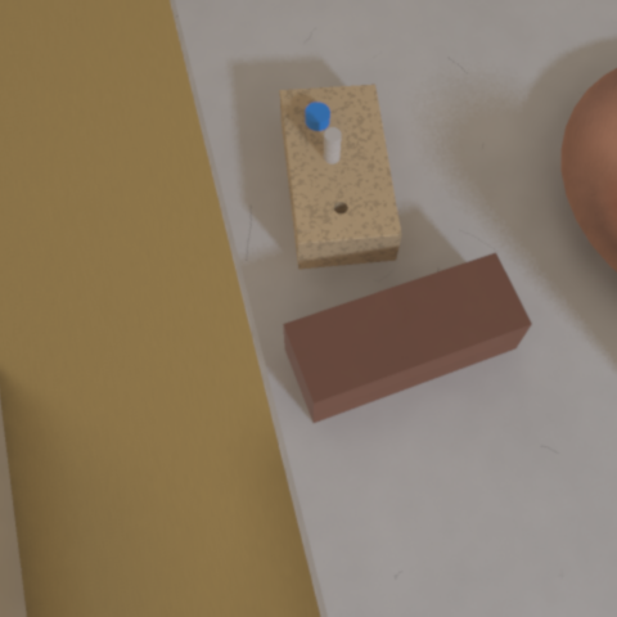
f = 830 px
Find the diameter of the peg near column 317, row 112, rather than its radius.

About 12 mm

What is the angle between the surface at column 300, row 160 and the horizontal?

About 0°

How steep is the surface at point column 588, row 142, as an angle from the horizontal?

About 22°

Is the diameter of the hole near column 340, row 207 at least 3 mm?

Yep

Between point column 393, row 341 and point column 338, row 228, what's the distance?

About 63 mm

